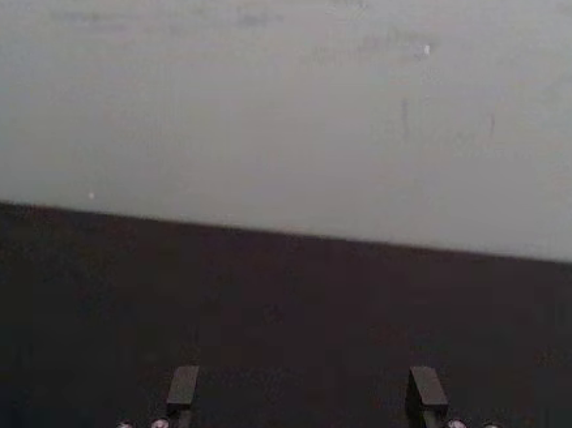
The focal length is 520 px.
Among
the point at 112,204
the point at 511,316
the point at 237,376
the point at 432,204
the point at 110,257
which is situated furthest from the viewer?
the point at 112,204

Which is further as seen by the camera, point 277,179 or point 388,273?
point 277,179

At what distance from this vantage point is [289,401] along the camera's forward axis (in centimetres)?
27.5

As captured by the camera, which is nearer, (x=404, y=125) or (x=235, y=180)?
(x=404, y=125)

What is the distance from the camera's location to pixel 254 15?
356 millimetres

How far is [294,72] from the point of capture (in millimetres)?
371

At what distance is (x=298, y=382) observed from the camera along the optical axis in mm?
286

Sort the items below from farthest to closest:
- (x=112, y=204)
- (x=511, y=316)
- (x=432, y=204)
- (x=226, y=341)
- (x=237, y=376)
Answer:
(x=112, y=204), (x=432, y=204), (x=511, y=316), (x=226, y=341), (x=237, y=376)

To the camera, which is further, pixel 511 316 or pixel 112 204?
pixel 112 204

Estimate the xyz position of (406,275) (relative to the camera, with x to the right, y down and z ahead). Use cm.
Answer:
(8.8, 4.6, 37.8)

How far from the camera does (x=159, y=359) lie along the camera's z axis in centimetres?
29.4

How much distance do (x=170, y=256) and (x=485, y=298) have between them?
0.750 feet

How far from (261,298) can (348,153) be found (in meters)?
0.130

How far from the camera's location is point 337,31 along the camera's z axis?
354 mm

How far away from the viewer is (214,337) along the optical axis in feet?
1.026

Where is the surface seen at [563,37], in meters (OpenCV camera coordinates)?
(0.182, -0.116, 0.338)

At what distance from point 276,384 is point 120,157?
0.236m

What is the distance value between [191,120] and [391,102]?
0.497ft

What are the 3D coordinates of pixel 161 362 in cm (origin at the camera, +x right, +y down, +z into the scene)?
(-7.1, 8.5, 29.2)

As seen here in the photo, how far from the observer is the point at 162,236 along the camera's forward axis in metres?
0.406

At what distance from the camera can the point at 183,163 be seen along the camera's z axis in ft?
1.367

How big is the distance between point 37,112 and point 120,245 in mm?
131

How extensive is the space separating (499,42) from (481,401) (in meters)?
0.230
